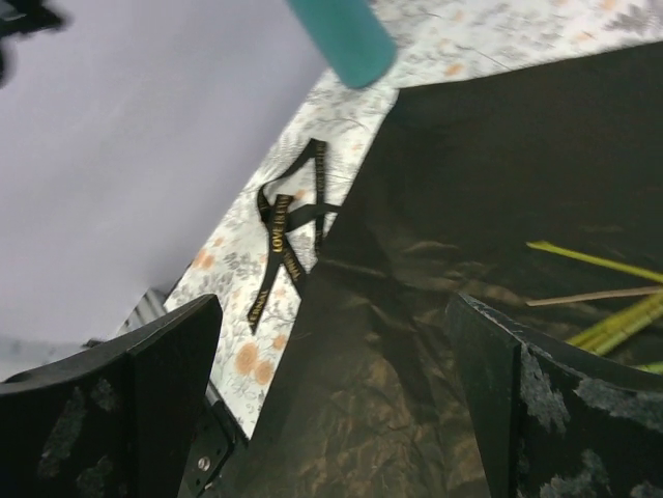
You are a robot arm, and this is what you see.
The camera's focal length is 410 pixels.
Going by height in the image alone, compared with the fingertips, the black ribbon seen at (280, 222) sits higher.
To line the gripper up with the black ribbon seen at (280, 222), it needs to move 7.2 centimeters to the left.
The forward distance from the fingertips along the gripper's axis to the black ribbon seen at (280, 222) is 30.7 centimeters.
